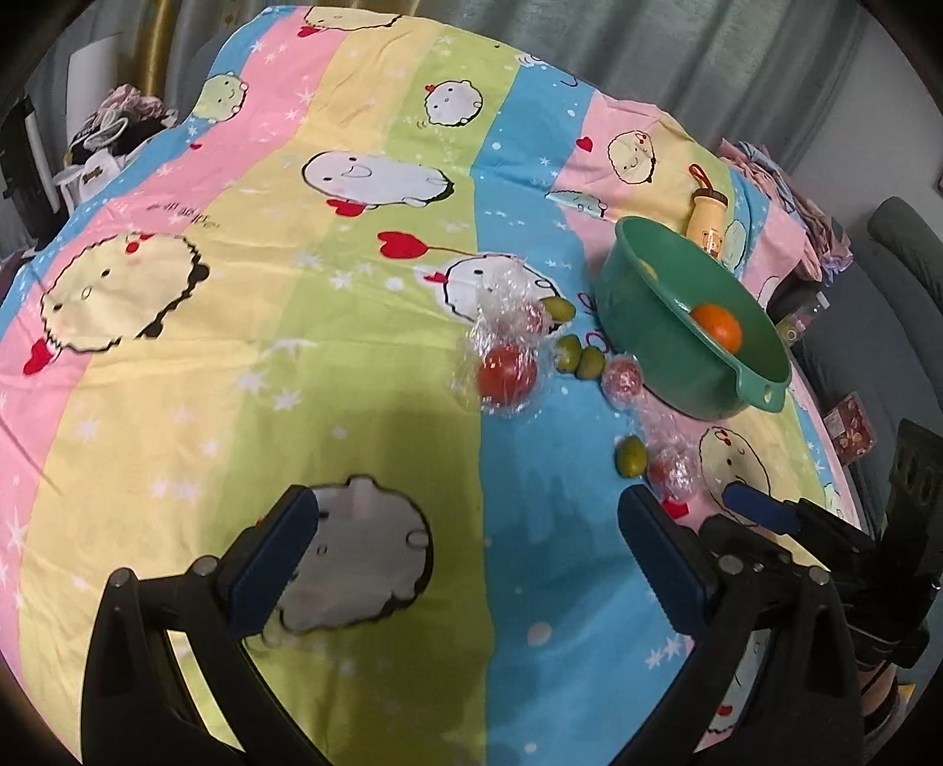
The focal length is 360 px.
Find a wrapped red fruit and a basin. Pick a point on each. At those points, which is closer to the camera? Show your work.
Wrapped red fruit: pixel (506, 374), depth ~ 19.0 cm
Basin: pixel (659, 329), depth ~ 21.7 cm
Compare the depths: 19.0 < 21.7
Closer to the camera: wrapped red fruit
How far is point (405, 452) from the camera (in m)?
0.168
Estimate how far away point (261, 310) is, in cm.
18.6
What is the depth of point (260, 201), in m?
0.247
